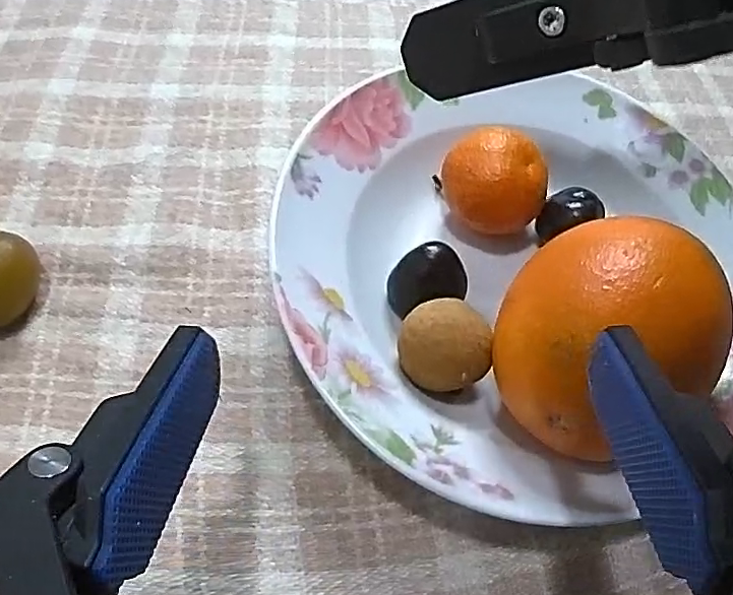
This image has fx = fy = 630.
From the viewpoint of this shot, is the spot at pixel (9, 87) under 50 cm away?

yes

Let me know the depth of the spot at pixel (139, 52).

roughly 26.2 cm

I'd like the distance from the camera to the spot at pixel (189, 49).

roughly 26.8 cm

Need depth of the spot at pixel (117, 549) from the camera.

roughly 7.5 cm

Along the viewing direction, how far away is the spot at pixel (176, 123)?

roughly 24.2 cm

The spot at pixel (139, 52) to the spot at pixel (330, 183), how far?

roughly 13.5 cm

